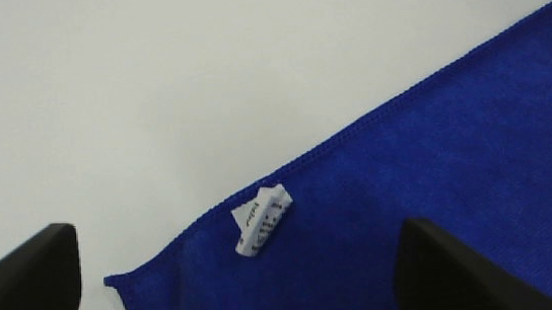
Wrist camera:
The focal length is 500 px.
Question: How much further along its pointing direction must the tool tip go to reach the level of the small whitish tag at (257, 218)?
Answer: About 3.4 in

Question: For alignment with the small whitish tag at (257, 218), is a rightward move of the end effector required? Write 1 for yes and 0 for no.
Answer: 1

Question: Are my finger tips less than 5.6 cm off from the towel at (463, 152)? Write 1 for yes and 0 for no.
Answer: 0

